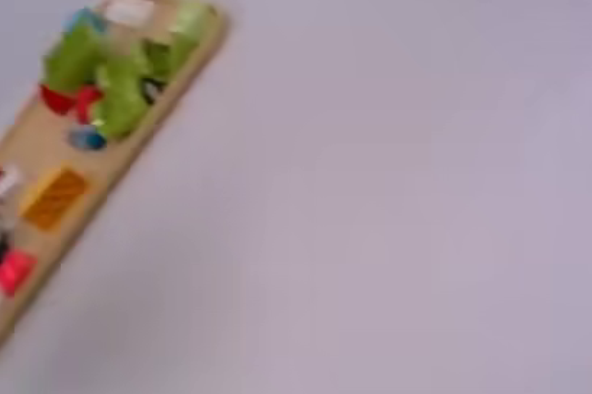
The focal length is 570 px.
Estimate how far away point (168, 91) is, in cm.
46.1
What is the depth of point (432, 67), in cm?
31.5
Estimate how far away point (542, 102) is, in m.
0.26
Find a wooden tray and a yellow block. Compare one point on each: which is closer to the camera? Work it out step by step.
Wooden tray: at (35, 147), depth ≈ 61.2 cm
Yellow block: at (48, 203), depth ≈ 48.3 cm
Comparison: 48.3 < 61.2
Answer: yellow block
